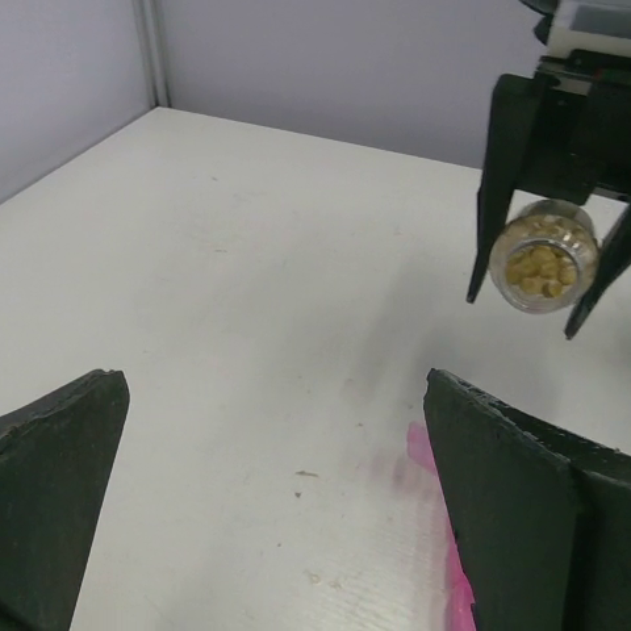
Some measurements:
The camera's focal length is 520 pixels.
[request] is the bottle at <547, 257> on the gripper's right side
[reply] Yes.
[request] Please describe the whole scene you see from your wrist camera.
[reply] A mostly bare white table with scuffs and small specks fills the view, with pale grey walls or panels behind it. At the upper right, another dark gripper holds a clear container with yellowish pieces in it. Your own dark gripper fingers show at the lower left and right, and something bright pink is partly hidden behind the right one.
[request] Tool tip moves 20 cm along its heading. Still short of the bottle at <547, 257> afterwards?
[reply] No.
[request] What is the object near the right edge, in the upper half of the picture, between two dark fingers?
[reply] A small clear container with yellowish pieces inside
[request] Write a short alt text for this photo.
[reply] A robot gripper holds a small clear container of yellowish pieces above a scuffed white table.
